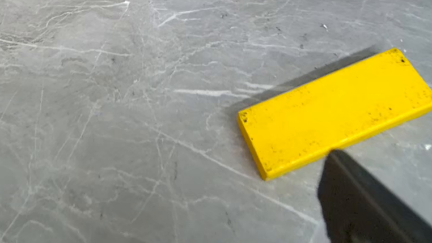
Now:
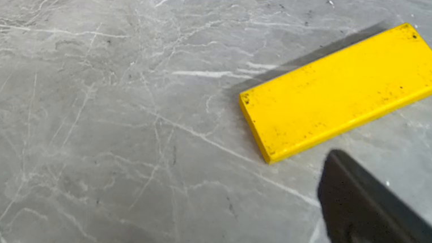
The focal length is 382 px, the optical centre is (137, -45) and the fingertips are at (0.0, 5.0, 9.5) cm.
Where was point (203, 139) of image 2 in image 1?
[203, 156]
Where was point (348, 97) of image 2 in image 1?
[340, 117]
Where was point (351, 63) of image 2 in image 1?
[343, 85]
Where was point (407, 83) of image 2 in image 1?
[395, 105]
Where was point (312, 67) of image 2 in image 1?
[306, 88]
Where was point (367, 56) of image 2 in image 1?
[359, 79]
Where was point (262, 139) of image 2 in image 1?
[259, 156]
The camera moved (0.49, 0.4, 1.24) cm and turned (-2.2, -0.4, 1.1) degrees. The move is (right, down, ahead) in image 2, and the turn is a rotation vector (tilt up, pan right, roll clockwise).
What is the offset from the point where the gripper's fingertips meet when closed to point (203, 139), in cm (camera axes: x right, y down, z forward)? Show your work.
Match in image 1: (203, 156)
Lens distortion: small
With the camera's turn undone = (203, 156) rotated by (2.2, 0.4, -1.1) degrees = (208, 137)
Disparity in x = 208 - 203 = 5 px, too small to triangulate
Estimated depth ≈ 19.2 cm
Right of the camera ≈ 3.3 cm
Down from the camera ≈ 8.7 cm
From the fingertips = (right, down, depth) - fingertips = (3.3, 8.7, 19.2) - (0.0, 5.0, 9.5) = (3.3, 3.7, 9.7) cm
Between the fingers? no
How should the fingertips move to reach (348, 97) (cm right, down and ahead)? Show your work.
Match in image 1: (340, 117)
Lens distortion: small
With the camera's turn undone = (340, 117) rotated by (2.2, 0.4, -1.1) degrees = (343, 97)
Disparity in x = 343 - 348 = -5 px, too small to triangulate
Estimated depth ≈ 17.5 cm
Right of the camera ≈ 9.7 cm
Down from the camera ≈ 6.1 cm
From the fingertips = (right, down, depth) - fingertips = (9.7, 6.1, 17.5) - (0.0, 5.0, 9.5) = (9.7, 1.1, 8.0) cm
Between the fingers? no
